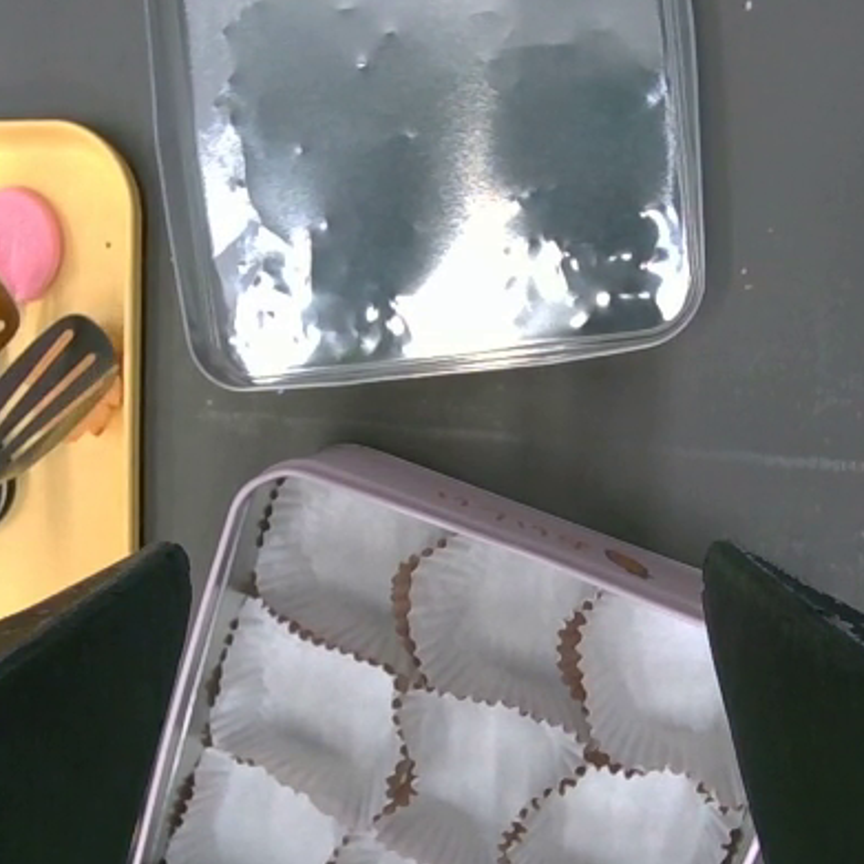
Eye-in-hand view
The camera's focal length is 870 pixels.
Prompt: Is the gap between the gripper fingertips and the yellow plastic tray @ (71,524) larger than 0.2 m, measured in a straight line? Reply YES or NO.
Response: YES

Prompt: Against the pink cookie, is the yellow plastic tray @ (71,524) down or up in the picture?
Response: down

Prompt: Moving left or right — which one takes the gripper away from the pink cookie?
Response: right

